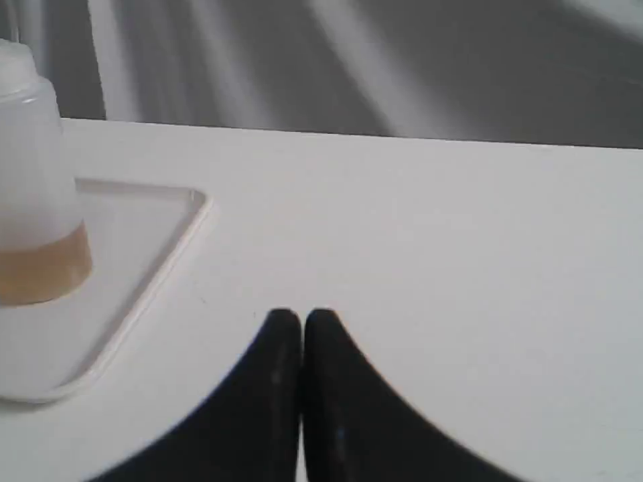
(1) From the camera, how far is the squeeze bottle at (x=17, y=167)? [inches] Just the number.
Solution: 15.3
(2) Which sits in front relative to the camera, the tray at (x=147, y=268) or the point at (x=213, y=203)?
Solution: tray at (x=147, y=268)
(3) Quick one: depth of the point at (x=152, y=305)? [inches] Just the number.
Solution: 17.2
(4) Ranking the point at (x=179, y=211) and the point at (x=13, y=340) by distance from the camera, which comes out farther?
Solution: point at (x=179, y=211)
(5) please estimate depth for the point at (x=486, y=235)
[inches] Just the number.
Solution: 21.3
